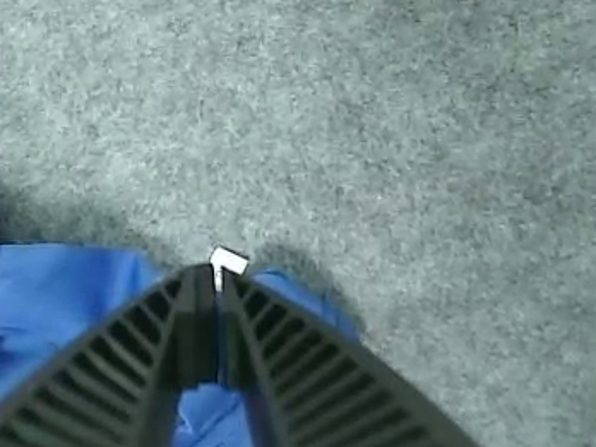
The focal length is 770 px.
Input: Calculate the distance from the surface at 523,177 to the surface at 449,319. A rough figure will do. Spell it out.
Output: Fifty-seven millimetres
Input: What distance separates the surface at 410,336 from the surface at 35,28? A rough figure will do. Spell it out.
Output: One hundred eighty-seven millimetres
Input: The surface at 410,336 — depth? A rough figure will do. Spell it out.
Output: Two hundred eighty-three millimetres
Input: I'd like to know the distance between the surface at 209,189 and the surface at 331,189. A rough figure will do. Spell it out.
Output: Forty-six millimetres
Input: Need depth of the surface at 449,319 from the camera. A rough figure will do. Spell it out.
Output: Two hundred eighty-two millimetres
